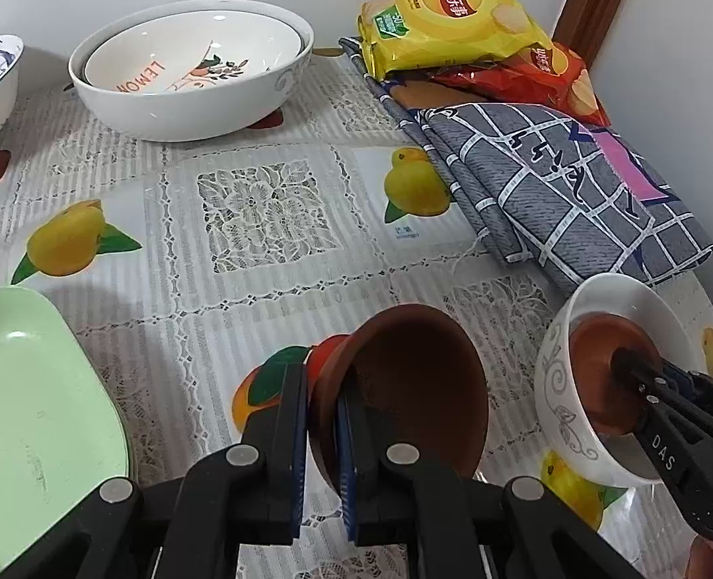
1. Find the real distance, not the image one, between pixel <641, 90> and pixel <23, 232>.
71.9 centimetres
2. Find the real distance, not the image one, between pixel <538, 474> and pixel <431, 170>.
22.6 centimetres
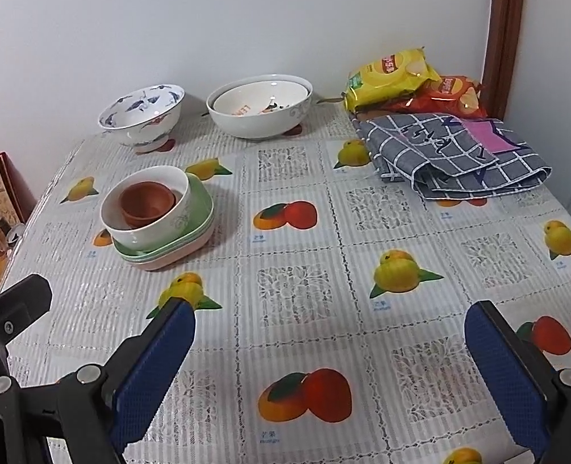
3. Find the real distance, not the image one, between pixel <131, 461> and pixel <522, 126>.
89.7 centimetres
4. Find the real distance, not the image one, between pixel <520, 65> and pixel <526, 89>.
6.0 centimetres
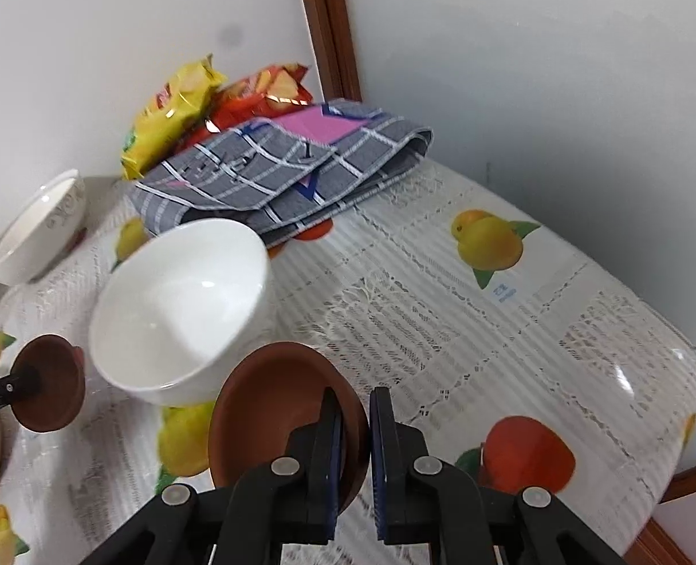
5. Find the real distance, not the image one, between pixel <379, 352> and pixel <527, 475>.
11.1 centimetres
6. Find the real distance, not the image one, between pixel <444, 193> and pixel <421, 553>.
27.1 centimetres
